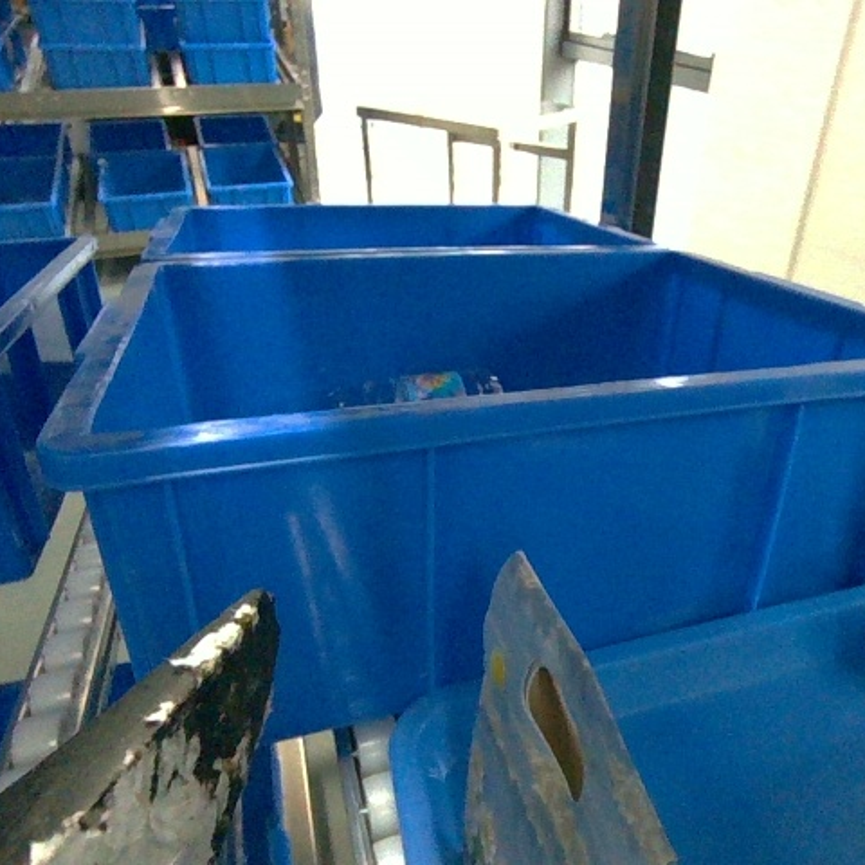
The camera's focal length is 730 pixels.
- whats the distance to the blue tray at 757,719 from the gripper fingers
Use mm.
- 332 millimetres.
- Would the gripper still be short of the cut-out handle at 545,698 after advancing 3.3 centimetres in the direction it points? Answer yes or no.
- Yes.
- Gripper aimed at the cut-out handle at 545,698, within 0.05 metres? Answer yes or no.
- No.
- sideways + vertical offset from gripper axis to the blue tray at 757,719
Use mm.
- 117 millimetres to the right and 252 millimetres down.
